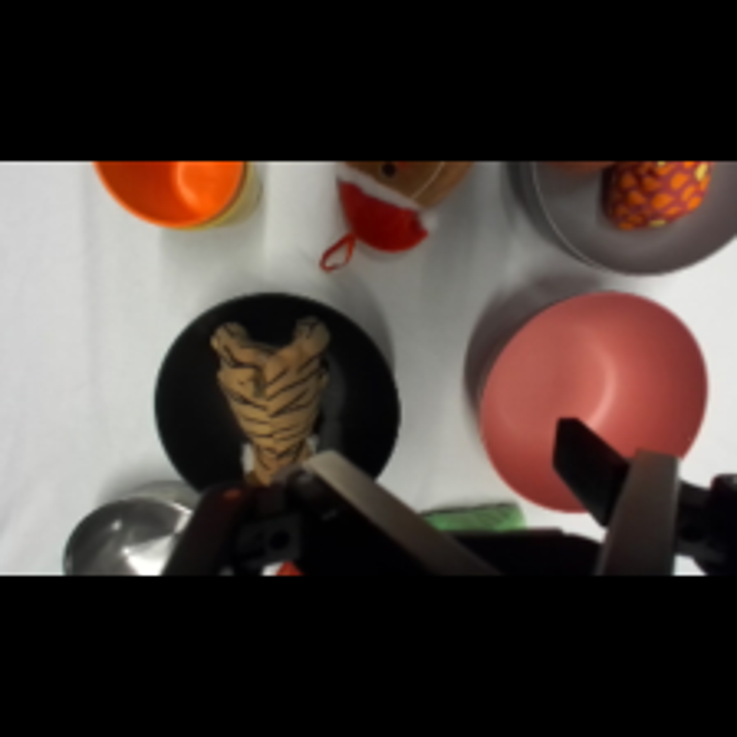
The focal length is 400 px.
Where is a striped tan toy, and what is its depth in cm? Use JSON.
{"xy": [271, 386], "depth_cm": 25.9}
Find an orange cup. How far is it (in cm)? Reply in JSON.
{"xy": [172, 185], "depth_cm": 30.2}
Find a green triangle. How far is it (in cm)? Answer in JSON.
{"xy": [478, 518], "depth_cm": 36.8}
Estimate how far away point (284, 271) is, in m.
0.326
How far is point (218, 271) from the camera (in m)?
0.323
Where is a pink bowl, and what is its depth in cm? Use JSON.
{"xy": [593, 396], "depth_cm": 36.0}
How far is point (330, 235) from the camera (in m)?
0.321
